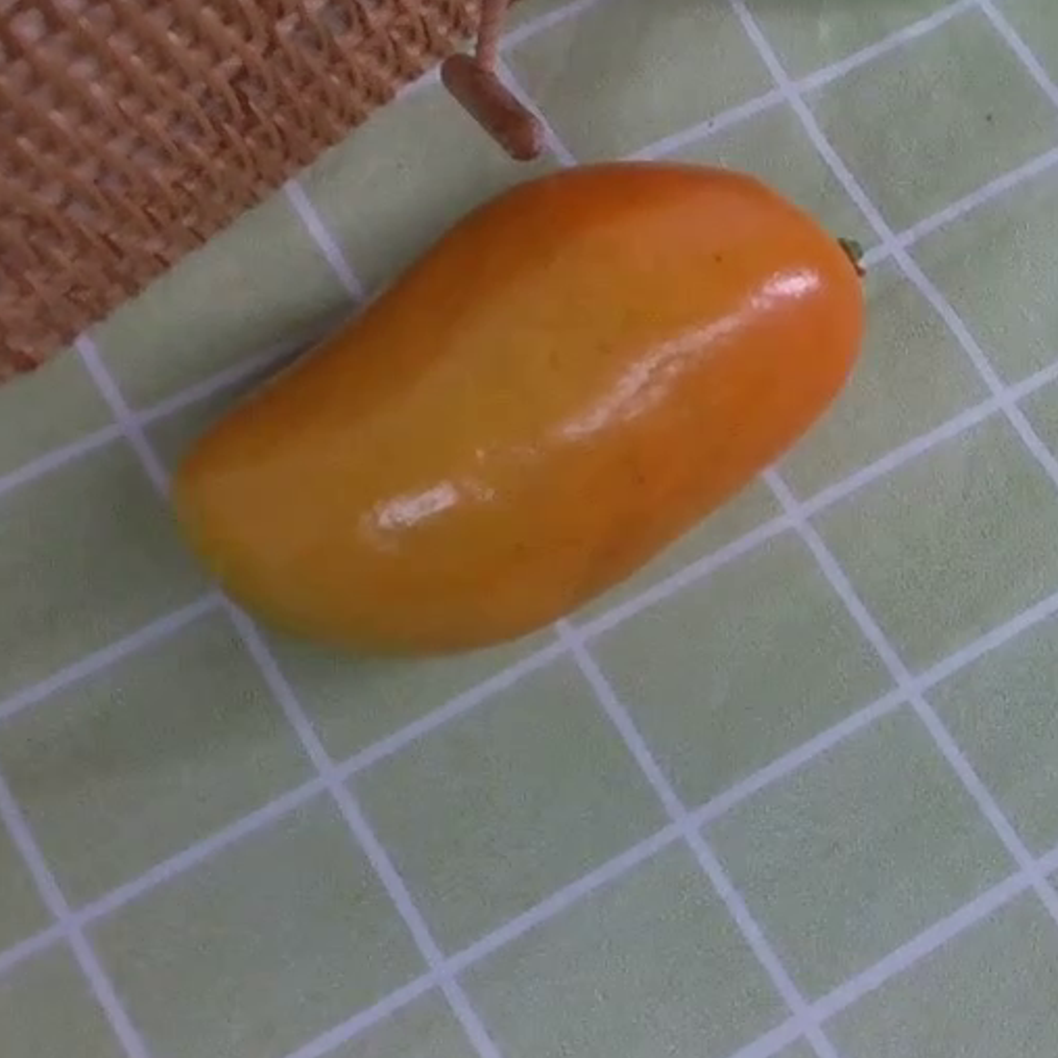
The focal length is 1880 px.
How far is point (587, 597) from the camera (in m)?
0.310
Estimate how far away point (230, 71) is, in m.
0.316
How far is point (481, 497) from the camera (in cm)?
28.7
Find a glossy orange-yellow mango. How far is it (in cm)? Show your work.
Location: (597, 359)
Edges: (273, 625), (787, 202)
Span in pixels = √((787 − 273)² + (625 − 202)²) = 666 px
True span ≈ 10.7 cm
Depth = focal length × true span / span in pixels = 1880 × 10.7 / 666 = 30.2 cm
